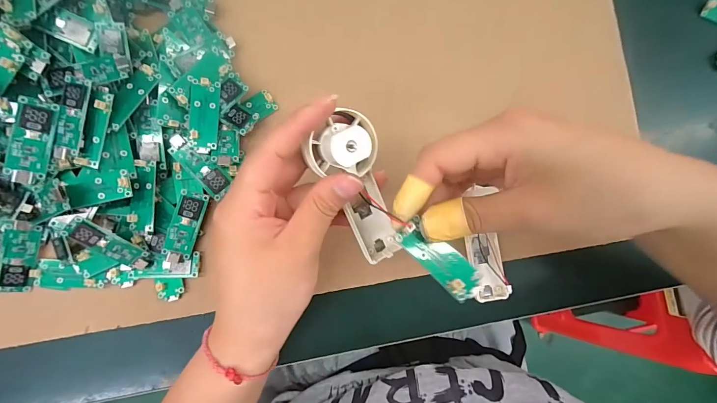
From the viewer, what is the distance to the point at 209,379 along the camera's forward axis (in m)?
0.190

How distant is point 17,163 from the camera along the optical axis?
20.1cm

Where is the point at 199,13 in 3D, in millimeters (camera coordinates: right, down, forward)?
(-119, -141, 256)

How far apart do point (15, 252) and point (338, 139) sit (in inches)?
9.35

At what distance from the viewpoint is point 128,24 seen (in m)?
0.249

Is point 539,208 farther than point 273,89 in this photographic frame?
No

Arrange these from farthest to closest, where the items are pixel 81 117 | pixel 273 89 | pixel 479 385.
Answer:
pixel 273 89 → pixel 479 385 → pixel 81 117

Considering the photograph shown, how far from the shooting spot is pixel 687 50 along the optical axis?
0.980 feet

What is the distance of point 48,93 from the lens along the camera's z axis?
212 mm

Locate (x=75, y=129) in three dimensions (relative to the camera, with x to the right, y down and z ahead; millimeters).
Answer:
(-176, -45, 212)

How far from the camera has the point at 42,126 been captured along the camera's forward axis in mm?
209

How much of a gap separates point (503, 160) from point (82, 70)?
261mm

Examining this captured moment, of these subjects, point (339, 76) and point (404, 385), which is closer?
point (404, 385)

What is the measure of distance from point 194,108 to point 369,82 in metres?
0.134

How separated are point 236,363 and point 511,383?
18.9cm

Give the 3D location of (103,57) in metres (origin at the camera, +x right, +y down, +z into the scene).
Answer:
(-0.167, -0.094, 0.223)

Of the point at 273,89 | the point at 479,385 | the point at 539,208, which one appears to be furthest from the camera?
the point at 273,89

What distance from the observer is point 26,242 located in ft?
0.763

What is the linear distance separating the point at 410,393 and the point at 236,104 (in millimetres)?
236

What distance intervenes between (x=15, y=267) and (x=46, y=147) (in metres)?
0.090

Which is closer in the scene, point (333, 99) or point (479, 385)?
point (333, 99)

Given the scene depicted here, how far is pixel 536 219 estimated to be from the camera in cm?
15.0

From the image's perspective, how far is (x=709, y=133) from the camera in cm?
29.7
